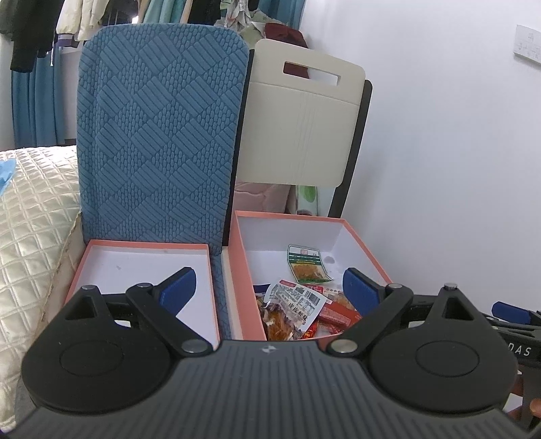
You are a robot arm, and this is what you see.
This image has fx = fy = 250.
Along the camera's viewing axis, the surface at [201, 99] is 17.7 inches out.
The depth of the blue quilted cushion @ [162, 135] is 18.3 inches.
The range from the camera to the surface at [437, 230] is 22.2 inches.
From the lens, the surface at [228, 223] is about 23.6 inches away.
The estimated depth of the surface at [280, 210] from the camera is 51.2 inches.
